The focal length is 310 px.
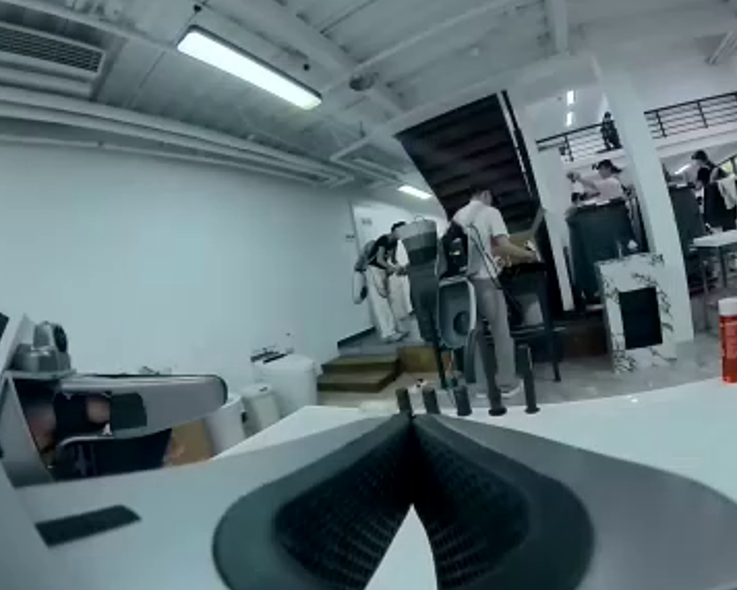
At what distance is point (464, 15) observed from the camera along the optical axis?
5.729 feet

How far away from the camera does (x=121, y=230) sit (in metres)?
2.466

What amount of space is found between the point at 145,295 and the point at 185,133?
1534 millimetres

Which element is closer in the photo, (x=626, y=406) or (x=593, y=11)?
(x=626, y=406)

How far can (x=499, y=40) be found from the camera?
7.631ft

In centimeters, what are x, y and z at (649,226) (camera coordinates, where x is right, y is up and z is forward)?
(254.8, 56.0, 215.9)

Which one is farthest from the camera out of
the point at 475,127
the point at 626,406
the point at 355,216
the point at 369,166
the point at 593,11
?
the point at 355,216

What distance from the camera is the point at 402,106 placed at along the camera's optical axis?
321.7 cm

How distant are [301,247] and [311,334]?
1176 millimetres

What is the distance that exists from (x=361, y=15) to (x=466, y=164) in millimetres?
2670

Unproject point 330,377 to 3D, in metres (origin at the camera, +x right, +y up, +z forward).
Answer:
(-0.467, -1.001, 3.796)

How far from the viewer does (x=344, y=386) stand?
11.584ft

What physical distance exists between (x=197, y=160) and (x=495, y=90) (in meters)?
3.357

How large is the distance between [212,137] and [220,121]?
0.475 m

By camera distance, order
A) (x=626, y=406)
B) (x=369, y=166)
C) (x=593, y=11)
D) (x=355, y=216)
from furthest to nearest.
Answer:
1. (x=355, y=216)
2. (x=369, y=166)
3. (x=593, y=11)
4. (x=626, y=406)

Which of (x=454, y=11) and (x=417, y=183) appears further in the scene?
(x=417, y=183)

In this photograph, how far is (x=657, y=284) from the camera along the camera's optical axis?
1.813 m

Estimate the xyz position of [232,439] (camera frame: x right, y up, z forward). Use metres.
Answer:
(-1.114, -1.194, 2.437)

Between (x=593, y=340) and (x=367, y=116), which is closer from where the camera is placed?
(x=593, y=340)

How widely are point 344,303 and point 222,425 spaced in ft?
8.873

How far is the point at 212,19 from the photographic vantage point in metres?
1.704

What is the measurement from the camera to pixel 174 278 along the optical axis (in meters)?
2.853

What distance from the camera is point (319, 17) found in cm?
191.8
